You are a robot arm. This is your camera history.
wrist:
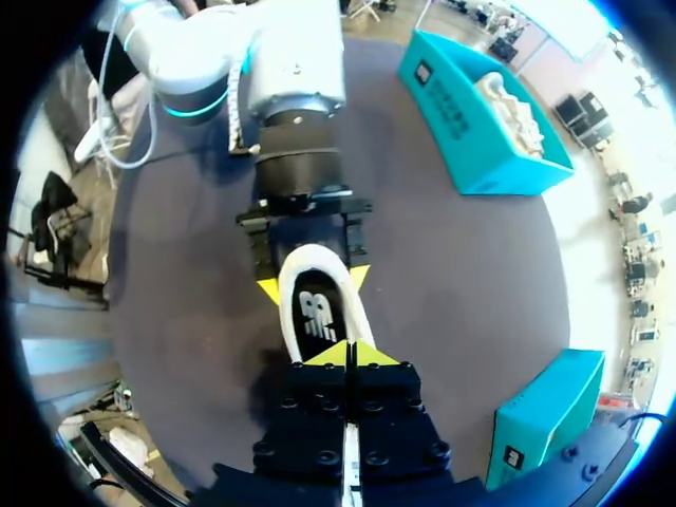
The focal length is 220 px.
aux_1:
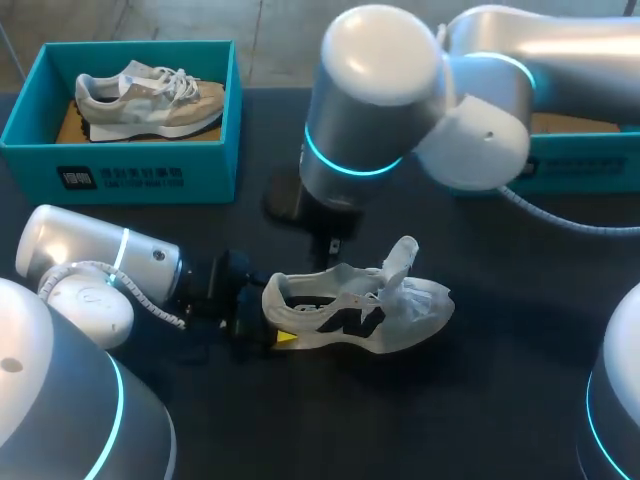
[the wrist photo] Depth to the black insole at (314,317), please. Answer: 22.5 centimetres
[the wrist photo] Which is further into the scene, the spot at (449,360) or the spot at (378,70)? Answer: the spot at (378,70)
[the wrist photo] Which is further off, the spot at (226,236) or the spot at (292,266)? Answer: the spot at (226,236)
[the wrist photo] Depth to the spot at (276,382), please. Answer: 24.1 centimetres
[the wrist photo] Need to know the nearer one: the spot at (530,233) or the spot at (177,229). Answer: the spot at (177,229)
